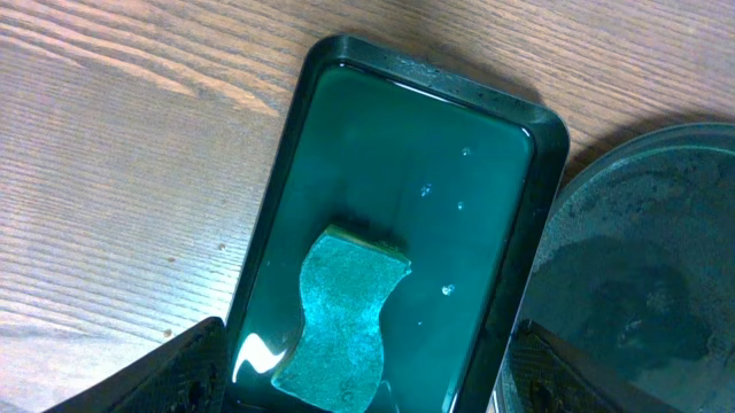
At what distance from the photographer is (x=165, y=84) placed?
0.858 feet

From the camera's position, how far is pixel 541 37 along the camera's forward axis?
295mm

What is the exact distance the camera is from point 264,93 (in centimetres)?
27.0

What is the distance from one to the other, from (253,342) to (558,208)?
10.02 inches

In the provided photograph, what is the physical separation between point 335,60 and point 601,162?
0.220 meters

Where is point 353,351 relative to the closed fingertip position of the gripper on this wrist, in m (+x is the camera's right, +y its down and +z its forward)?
(-0.011, 0.065, 0.159)

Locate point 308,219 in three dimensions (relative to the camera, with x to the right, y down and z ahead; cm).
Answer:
(-4.5, 0.9, 27.5)

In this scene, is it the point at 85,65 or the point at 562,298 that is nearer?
the point at 85,65

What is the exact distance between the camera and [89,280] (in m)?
0.260

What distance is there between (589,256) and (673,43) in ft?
0.635

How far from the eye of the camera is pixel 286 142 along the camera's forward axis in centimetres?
26.2

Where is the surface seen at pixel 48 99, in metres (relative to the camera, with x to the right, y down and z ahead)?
(-0.220, -0.074, 0.253)

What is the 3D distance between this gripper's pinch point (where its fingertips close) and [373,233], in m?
0.187

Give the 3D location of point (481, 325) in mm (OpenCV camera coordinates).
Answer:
(87, 92, 290)

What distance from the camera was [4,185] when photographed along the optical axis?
252mm

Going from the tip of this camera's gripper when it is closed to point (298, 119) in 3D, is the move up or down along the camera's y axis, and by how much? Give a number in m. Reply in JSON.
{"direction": "up", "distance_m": 0.096}

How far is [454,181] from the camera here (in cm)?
28.7

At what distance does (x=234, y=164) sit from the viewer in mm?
270

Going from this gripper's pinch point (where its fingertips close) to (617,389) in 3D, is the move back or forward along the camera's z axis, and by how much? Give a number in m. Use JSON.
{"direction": "back", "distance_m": 0.034}

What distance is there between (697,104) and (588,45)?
0.368ft

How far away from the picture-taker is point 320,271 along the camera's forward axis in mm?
252

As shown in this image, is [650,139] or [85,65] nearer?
[85,65]

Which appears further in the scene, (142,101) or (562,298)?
(562,298)

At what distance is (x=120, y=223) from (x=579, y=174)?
0.344 metres

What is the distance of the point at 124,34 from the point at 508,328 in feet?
1.115
